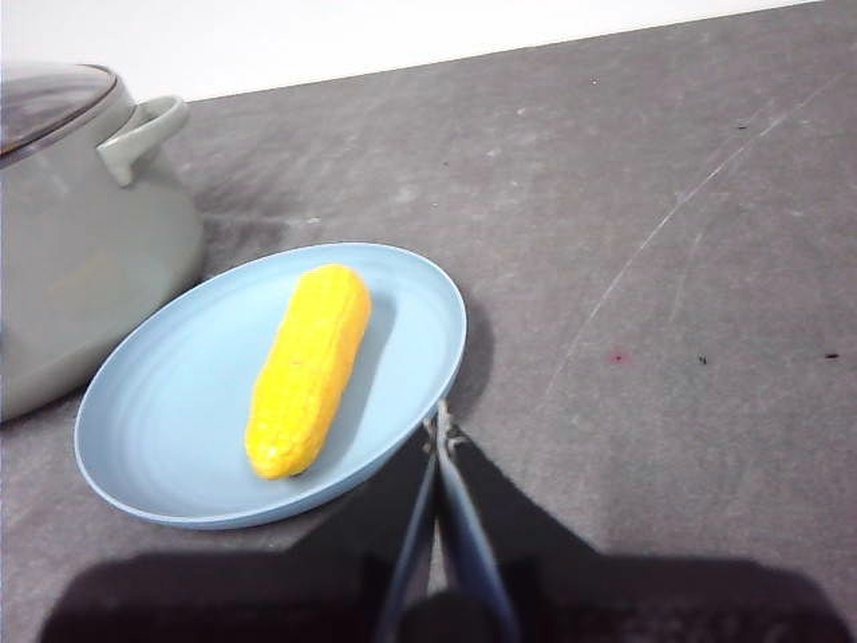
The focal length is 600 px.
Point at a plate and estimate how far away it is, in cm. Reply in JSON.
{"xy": [174, 401], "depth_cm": 31.9}
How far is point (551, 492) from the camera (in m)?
0.237
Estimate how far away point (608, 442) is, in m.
0.250
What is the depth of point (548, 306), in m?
0.326
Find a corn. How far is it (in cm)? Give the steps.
Position in the image: (309, 365)
Opposite edges: (265, 356), (344, 387)
Apparent span = √((344 − 265)² + (387 − 356)²) = 85 px
True span ≈ 4.0 cm
Depth = focal length × true span ÷ apparent span = 600 × 4.0 ÷ 85 = 28.2 cm
